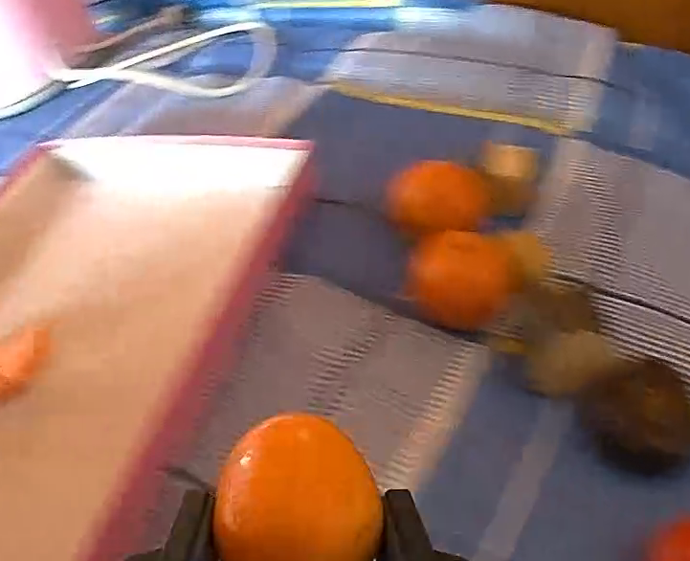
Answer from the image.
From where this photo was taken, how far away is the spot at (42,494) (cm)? 19.6 cm
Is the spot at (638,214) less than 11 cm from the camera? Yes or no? no
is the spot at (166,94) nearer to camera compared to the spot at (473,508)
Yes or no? no
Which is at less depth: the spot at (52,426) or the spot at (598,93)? the spot at (52,426)
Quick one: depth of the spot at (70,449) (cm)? 21.0 cm
